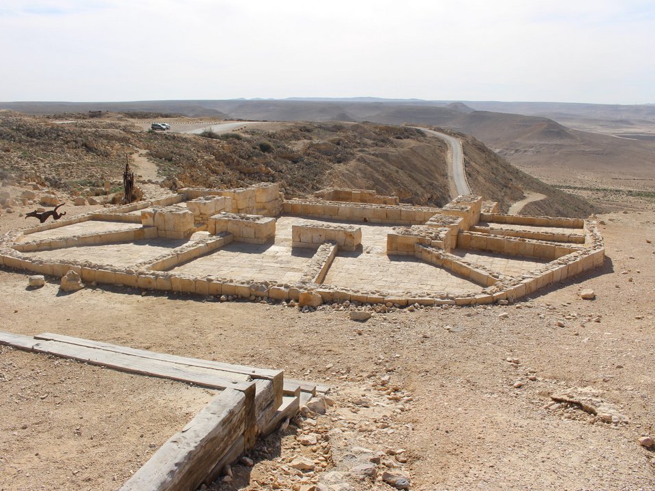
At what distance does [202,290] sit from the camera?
374 inches

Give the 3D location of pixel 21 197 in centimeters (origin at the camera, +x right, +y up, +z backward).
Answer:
(-1023, 161, -1730)

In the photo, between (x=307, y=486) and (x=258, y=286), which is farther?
(x=258, y=286)

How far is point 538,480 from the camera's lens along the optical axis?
4.16m

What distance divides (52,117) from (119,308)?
146 ft

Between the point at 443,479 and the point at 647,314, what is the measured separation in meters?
5.79

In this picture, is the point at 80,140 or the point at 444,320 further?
the point at 80,140

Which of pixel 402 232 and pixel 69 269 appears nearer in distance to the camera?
pixel 69 269

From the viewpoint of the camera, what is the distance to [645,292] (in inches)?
365

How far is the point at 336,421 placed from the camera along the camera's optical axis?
5.20 m

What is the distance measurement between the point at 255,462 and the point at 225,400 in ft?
2.06

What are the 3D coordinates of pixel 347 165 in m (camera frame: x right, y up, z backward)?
(1.39, 5.58, -36.03)

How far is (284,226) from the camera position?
14981 mm

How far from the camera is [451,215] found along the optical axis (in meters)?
13.9

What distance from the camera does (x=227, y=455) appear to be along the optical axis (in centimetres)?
410

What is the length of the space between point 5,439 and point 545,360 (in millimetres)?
5849

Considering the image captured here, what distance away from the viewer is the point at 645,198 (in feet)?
134

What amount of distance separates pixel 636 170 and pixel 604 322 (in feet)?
219

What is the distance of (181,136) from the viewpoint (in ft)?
110

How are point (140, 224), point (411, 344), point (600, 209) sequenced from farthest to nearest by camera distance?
point (600, 209), point (140, 224), point (411, 344)

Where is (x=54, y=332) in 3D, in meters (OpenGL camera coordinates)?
(-4.06, -1.30, -7.71)

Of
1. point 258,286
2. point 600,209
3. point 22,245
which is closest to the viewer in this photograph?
point 258,286

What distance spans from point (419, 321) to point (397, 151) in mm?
34932
